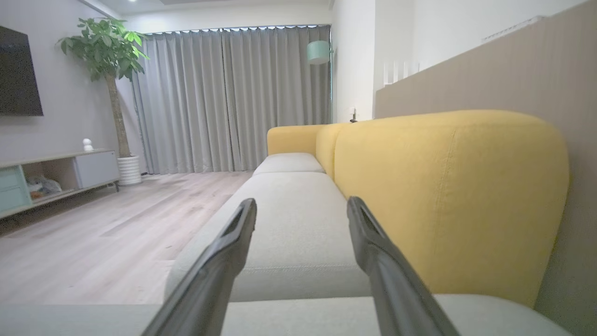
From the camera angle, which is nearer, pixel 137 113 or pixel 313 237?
pixel 313 237

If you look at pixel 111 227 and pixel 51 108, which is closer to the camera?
pixel 111 227

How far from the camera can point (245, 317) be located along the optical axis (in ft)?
1.159

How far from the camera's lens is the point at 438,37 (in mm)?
1294

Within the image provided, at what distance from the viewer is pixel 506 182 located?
16.84 inches

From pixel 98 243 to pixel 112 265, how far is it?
0.366 metres

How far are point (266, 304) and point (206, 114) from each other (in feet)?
11.756

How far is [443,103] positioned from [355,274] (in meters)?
0.757

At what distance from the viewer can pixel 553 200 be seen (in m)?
0.439

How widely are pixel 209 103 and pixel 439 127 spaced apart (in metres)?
3.543

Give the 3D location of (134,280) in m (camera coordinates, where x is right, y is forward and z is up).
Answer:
(-0.765, 1.046, -0.432)

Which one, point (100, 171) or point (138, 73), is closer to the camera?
point (100, 171)

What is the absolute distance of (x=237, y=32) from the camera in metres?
3.212

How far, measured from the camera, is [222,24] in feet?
10.279

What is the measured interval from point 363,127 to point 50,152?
2.947m

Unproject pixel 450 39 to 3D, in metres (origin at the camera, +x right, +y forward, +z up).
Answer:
(0.808, 1.191, 0.788)

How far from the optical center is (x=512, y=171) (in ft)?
1.392

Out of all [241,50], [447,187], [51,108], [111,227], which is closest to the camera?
[447,187]

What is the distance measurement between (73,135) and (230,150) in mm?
1812

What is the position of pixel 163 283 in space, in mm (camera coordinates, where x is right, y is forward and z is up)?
(-613, 1023, -432)

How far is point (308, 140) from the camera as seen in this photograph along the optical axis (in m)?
2.734

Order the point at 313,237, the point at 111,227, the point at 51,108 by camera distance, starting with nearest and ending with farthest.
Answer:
1. the point at 313,237
2. the point at 111,227
3. the point at 51,108

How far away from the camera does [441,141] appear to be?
0.462 m
